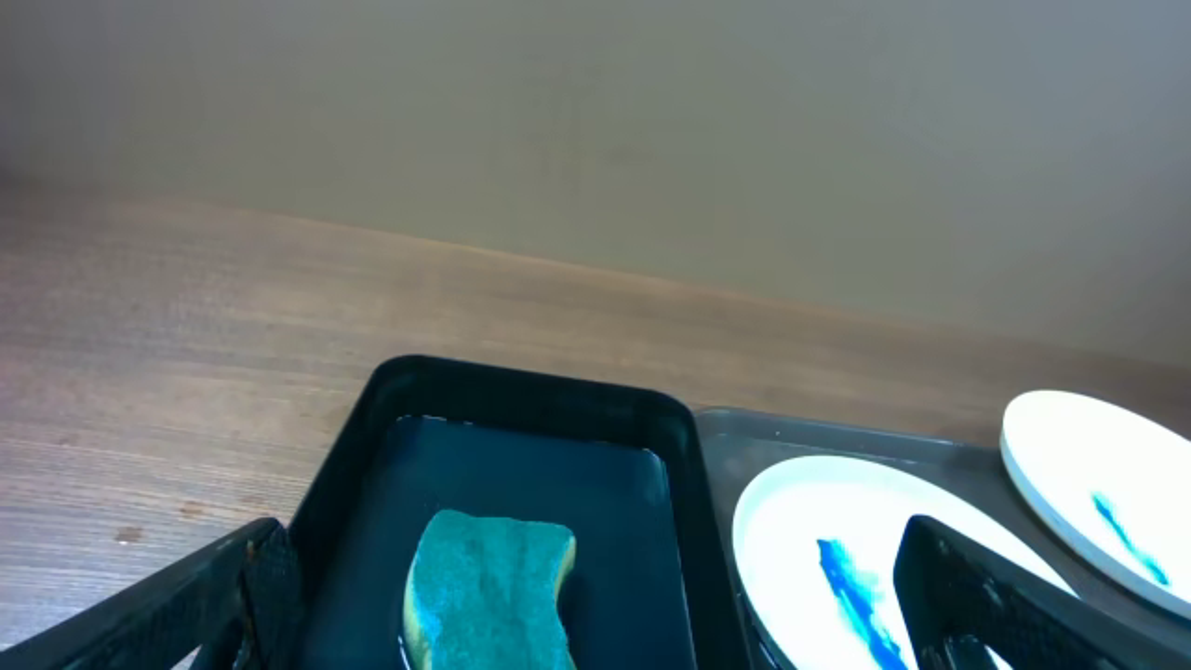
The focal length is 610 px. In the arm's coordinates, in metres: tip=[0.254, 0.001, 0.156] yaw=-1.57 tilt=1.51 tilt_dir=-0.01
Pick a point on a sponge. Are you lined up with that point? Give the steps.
Sponge: pixel (488, 587)
Spot straight below the gripper: below the image
Error right in the image ≈ -0.017 m
Error up in the image ≈ 0.093 m
Image right, in the arm's axes = (cos(yaw), sin(yaw)) = (cos(-1.57), sin(-1.57)) = (0.001, -1.000)
Image up, in the arm's axes = (-sin(yaw), cos(yaw)) = (1.000, 0.001)
Move = error right × image right + error up × image up = -0.017 × (0.001, -1.000) + 0.093 × (1.000, 0.001) = (0.093, 0.017) m
Target = tip + move = (0.254, 0.001) + (0.093, 0.017) = (0.347, 0.018) m
Length of the move = √(0.093² + 0.017²) = 0.095 m
Lined up (within 0.02 m)? 0.095 ≥ 0.02, so no
